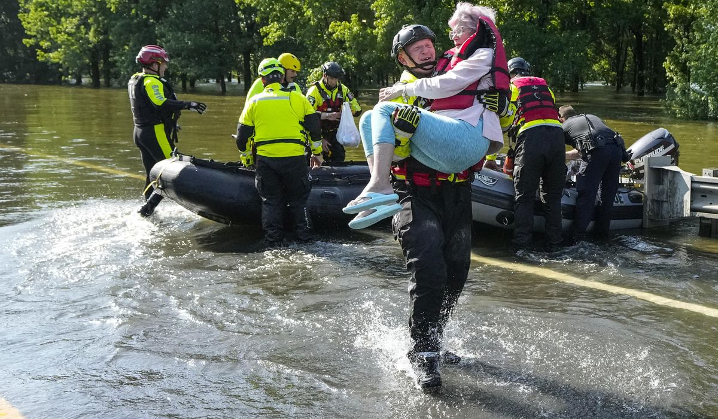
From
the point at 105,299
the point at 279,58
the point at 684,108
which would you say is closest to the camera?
the point at 105,299

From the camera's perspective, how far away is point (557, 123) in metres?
7.39

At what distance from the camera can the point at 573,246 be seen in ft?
25.0

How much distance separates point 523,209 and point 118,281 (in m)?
3.93

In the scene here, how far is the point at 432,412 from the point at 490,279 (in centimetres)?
275

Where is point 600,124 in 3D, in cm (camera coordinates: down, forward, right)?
(-88, 782, 252)

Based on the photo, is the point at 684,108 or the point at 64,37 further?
the point at 64,37

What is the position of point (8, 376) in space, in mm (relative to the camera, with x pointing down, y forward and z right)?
(958, 4297, -2011)

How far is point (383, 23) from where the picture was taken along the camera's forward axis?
29.1 m

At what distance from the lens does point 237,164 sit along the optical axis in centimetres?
866

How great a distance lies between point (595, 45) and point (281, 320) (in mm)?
47679

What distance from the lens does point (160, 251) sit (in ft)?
24.0

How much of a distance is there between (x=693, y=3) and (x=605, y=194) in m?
19.7

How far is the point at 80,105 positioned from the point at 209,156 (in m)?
19.2

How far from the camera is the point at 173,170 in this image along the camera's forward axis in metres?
8.20

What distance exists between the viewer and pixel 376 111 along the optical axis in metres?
3.89

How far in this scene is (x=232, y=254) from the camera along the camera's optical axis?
7316 mm

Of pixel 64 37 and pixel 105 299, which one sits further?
pixel 64 37

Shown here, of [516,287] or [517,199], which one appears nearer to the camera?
[516,287]

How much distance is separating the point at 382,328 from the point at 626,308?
1891 mm

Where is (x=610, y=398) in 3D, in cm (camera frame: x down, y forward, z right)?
(100, 395, 132)

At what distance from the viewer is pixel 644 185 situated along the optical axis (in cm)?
816

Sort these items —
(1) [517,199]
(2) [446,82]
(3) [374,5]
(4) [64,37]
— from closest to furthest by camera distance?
1. (2) [446,82]
2. (1) [517,199]
3. (3) [374,5]
4. (4) [64,37]
